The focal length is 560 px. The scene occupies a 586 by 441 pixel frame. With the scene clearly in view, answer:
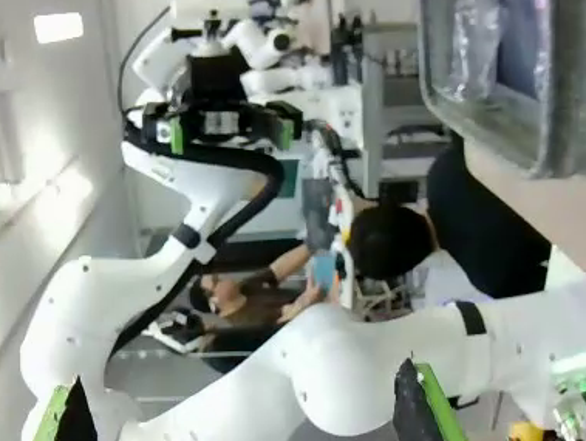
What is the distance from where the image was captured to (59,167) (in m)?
3.741

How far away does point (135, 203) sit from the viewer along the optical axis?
474.7 centimetres

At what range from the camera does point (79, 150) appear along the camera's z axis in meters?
3.999

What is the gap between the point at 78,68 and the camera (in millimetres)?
3965

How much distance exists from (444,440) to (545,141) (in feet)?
0.946

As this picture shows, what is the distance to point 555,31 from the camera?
12.43 inches

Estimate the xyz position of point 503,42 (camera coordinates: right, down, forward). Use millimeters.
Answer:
(194, -161, 475)

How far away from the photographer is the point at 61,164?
3.744 m

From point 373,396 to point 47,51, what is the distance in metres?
3.791

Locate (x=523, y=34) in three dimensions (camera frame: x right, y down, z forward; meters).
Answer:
(0.200, -0.157, 0.439)

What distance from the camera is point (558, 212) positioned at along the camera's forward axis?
447 millimetres

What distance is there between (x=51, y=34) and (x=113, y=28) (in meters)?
0.697

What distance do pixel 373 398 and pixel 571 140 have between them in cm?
34.2

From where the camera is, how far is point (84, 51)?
4.070 meters

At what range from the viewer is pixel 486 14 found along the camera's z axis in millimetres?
492

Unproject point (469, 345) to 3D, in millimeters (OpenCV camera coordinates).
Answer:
(200, 137, 603)
